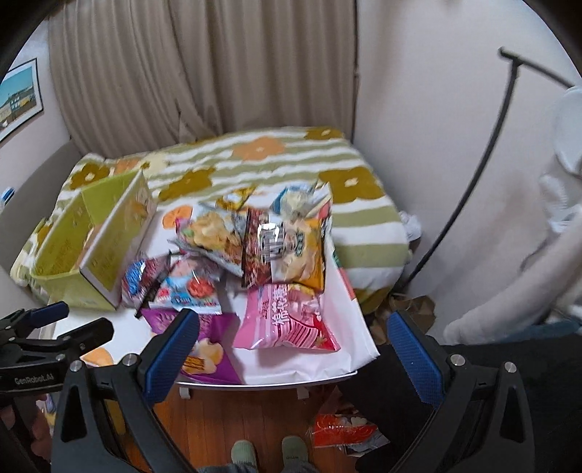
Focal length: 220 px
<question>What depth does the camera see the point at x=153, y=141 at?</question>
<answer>1267 millimetres</answer>
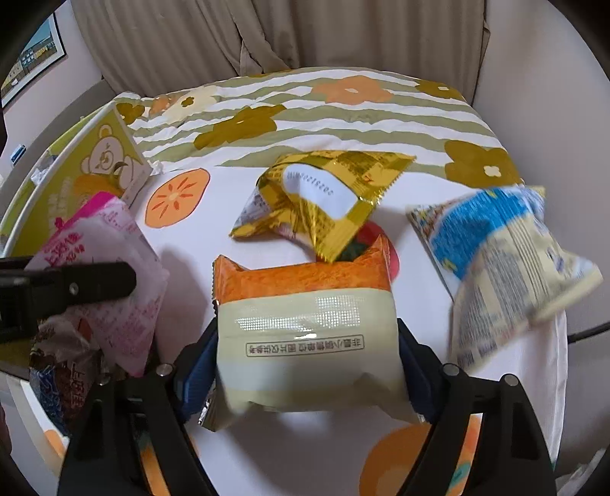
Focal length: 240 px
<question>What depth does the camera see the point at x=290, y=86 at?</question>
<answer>695 millimetres</answer>
